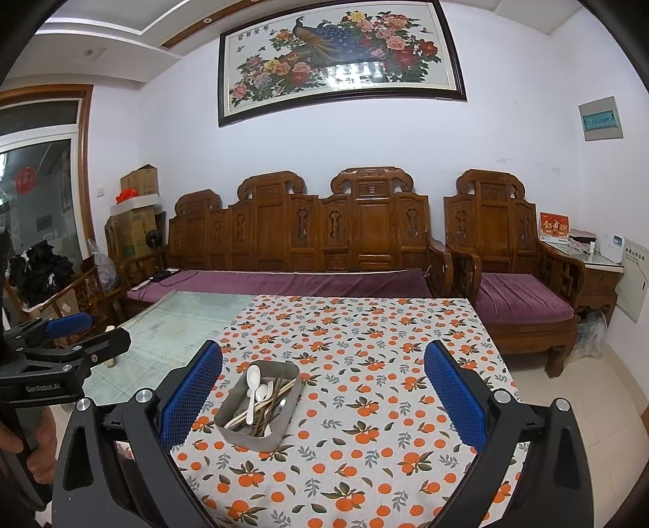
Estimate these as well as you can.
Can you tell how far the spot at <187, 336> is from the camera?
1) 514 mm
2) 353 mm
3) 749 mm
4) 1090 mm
3

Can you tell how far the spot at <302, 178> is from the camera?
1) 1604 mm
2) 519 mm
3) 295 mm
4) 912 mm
1

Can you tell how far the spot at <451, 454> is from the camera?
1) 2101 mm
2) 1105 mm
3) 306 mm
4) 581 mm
3

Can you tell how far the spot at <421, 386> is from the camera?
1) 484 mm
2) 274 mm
1

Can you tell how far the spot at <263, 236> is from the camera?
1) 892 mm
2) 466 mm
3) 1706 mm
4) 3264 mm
3

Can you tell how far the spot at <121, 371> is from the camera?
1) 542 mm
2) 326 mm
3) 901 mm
1

